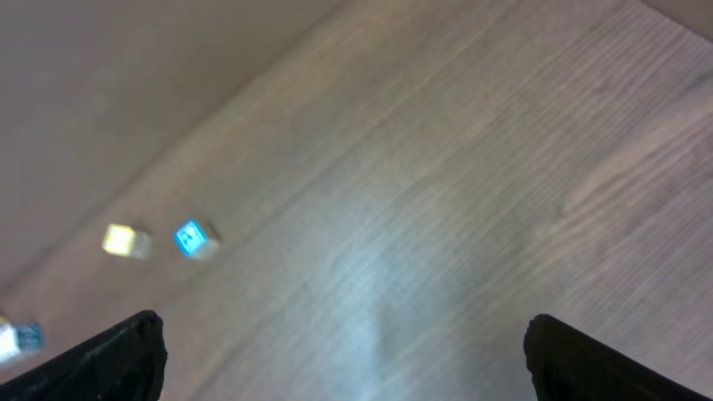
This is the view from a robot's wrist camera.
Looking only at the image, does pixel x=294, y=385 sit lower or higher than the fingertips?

lower

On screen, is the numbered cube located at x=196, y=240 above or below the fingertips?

above

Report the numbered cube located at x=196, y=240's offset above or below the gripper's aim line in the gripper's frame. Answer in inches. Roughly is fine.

down by 5

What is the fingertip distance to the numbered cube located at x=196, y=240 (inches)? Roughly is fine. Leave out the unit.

14

